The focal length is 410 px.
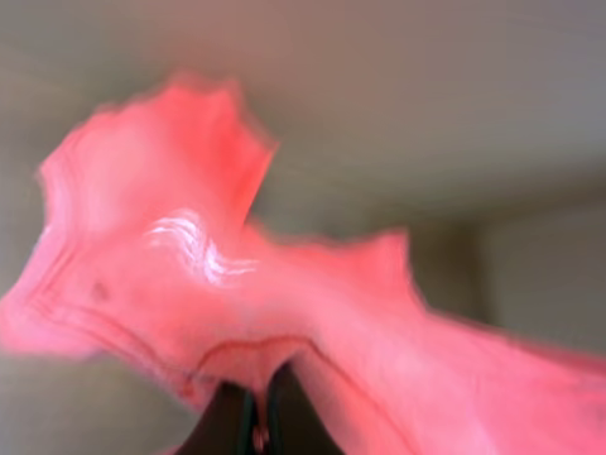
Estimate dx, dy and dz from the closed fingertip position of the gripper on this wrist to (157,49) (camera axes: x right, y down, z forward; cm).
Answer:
(-16.2, -24.3, 37.3)

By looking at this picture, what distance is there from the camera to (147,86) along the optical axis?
52.7cm

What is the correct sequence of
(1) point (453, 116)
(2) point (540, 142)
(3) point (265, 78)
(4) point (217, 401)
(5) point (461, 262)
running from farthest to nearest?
(5) point (461, 262) > (2) point (540, 142) > (1) point (453, 116) > (3) point (265, 78) > (4) point (217, 401)

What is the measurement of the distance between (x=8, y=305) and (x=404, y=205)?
76.2 centimetres

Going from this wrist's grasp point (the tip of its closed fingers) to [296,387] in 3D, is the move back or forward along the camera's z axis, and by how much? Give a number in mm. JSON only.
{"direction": "back", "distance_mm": 19}

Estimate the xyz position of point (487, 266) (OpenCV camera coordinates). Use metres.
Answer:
(0.475, 0.100, 1.107)

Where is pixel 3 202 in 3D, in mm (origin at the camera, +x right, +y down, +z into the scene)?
(-358, -30, 454)

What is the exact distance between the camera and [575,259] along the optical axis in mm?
989

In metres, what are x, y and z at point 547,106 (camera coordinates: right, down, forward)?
(0.329, -0.163, 0.584)

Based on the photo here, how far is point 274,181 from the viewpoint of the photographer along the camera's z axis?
0.736 metres

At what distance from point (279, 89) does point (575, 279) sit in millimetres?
840

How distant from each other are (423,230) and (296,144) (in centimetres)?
44.5

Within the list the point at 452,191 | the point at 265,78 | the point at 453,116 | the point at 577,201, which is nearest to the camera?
the point at 265,78

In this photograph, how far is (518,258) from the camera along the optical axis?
3.535ft

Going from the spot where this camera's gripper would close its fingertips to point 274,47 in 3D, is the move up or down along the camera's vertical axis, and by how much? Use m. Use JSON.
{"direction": "up", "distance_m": 0.240}

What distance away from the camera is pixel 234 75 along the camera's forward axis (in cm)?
51.0

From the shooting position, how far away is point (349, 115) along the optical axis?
1.950 ft

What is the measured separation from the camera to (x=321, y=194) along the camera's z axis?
31.46 inches

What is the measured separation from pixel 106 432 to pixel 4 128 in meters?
0.393

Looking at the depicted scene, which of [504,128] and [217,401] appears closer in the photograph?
[217,401]

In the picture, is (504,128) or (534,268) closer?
(504,128)

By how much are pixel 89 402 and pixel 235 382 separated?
471mm

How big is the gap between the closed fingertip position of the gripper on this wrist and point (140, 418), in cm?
46.9

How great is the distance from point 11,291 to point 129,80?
297 millimetres

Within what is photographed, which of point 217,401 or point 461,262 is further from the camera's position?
point 461,262

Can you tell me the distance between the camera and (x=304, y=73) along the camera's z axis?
1.677 ft

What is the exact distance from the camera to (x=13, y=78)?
1.636ft
